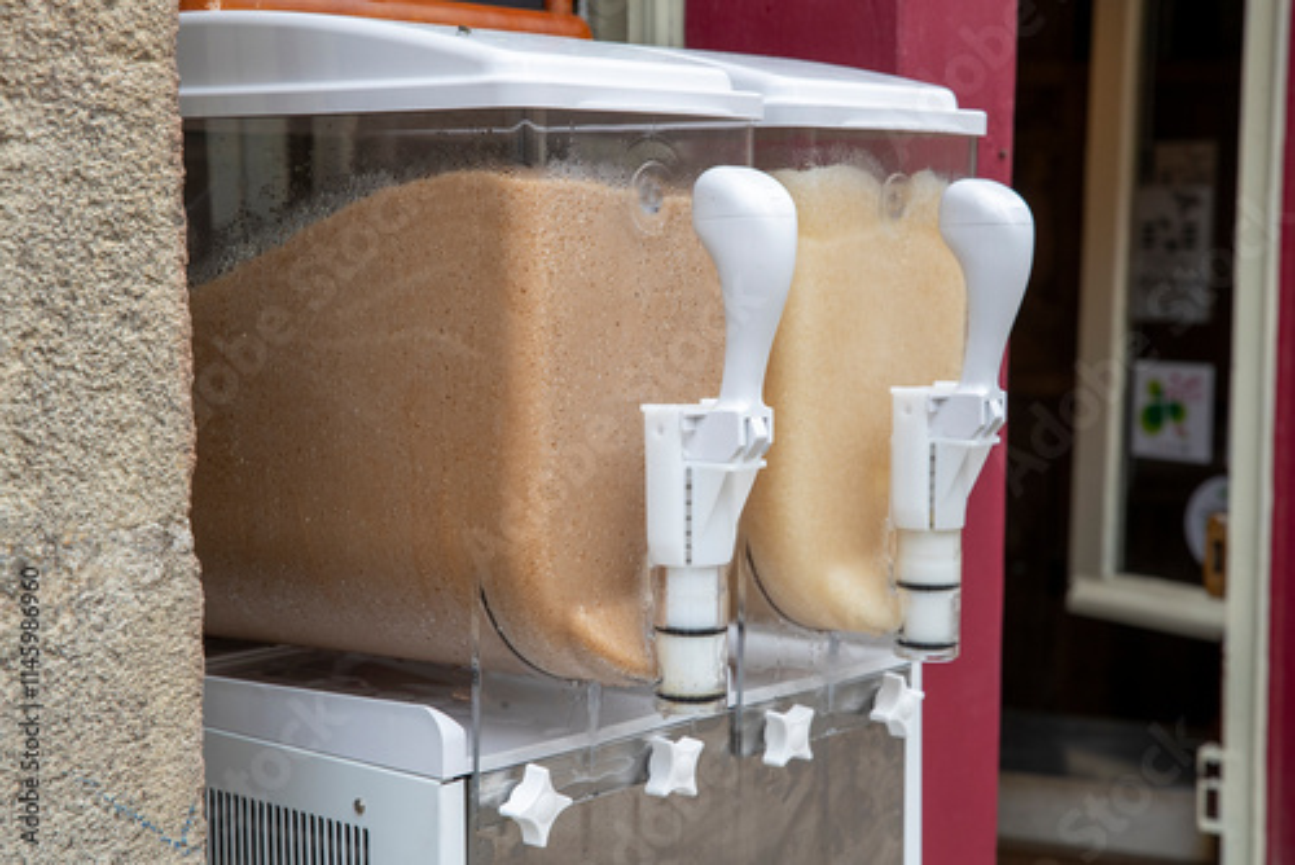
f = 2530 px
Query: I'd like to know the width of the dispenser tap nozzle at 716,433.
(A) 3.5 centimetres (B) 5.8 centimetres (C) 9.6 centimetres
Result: (B) 5.8 centimetres
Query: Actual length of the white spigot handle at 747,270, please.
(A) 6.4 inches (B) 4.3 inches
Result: (B) 4.3 inches
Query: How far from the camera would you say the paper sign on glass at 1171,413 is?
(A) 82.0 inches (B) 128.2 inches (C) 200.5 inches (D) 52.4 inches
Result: (B) 128.2 inches
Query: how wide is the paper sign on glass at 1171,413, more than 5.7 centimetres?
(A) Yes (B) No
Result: (A) Yes
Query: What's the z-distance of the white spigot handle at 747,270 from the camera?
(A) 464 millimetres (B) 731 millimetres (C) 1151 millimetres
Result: (C) 1151 millimetres
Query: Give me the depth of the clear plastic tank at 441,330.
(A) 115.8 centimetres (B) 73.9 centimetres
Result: (A) 115.8 centimetres
